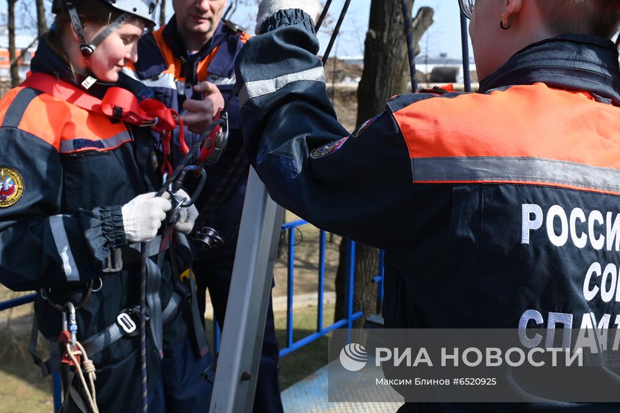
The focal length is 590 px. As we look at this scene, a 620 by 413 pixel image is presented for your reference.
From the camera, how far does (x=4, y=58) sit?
42.9 ft

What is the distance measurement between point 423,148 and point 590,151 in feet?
0.98

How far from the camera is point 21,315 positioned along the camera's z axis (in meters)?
10.1

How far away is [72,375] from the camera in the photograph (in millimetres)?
1846

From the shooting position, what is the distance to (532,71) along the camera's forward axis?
1.10 metres

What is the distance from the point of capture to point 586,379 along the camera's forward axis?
113 cm

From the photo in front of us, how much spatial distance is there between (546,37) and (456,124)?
1.10ft

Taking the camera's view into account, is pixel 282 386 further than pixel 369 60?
Yes

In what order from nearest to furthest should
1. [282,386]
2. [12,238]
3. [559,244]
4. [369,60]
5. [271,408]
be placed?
[559,244] < [12,238] < [271,408] < [369,60] < [282,386]

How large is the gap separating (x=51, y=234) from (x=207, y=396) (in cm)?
86

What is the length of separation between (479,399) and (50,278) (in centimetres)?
126

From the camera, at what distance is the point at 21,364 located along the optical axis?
27.7 feet

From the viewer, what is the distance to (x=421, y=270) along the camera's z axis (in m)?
1.08

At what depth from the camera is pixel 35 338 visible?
220 cm

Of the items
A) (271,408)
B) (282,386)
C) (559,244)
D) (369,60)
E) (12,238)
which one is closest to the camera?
(559,244)

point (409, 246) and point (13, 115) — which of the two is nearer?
point (409, 246)

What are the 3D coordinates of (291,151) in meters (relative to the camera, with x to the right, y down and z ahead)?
(-0.03, -0.11, 1.14)

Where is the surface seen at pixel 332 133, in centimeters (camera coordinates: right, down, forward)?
(5, -15, 120)

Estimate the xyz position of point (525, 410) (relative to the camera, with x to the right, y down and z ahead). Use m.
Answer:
(0.41, 0.39, 1.14)

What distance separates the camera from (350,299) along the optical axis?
3992 mm

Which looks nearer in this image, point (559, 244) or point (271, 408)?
point (559, 244)

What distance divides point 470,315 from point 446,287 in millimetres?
64

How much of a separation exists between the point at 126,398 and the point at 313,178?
1.25 m
